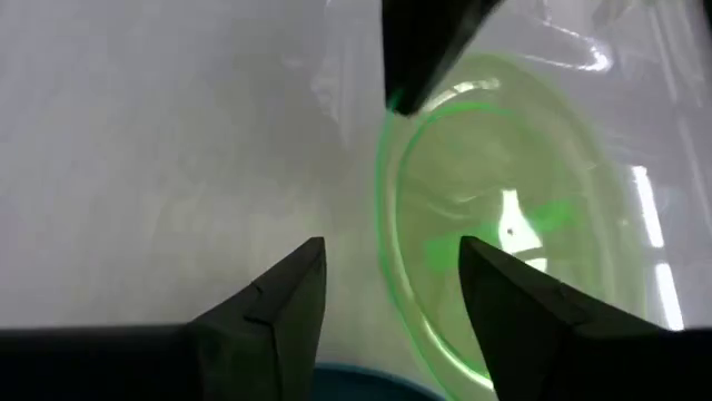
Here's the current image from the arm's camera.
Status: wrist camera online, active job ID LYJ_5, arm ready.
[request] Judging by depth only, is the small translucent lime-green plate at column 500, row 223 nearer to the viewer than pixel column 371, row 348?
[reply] no
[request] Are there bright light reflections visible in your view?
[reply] Yes, there are
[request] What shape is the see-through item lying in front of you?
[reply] Round
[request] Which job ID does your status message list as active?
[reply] The active job ID is LYJ_5.
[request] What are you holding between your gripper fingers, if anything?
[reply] Nothing clearly held
